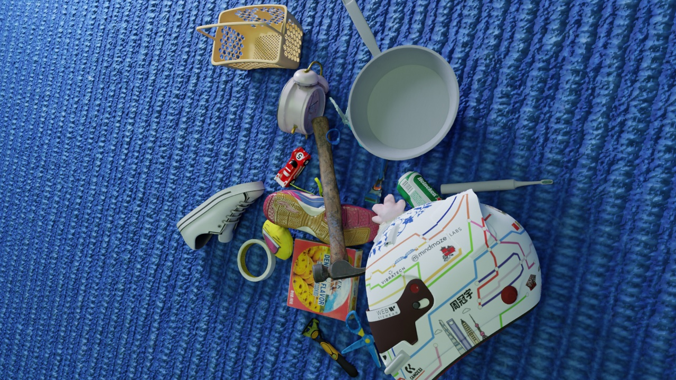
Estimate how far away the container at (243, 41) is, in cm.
103.5
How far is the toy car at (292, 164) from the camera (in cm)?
104.7
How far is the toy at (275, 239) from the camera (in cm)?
103.0
